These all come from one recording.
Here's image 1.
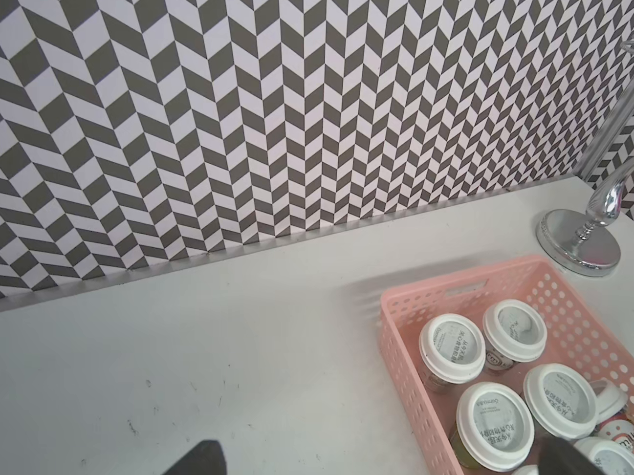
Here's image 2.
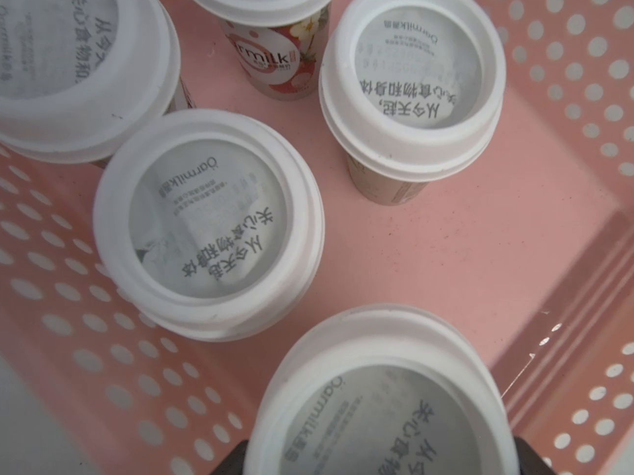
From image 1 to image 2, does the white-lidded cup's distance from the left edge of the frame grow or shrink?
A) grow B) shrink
B)
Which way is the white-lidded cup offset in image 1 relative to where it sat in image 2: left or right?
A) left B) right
B)
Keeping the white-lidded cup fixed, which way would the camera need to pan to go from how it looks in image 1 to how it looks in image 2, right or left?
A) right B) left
A)
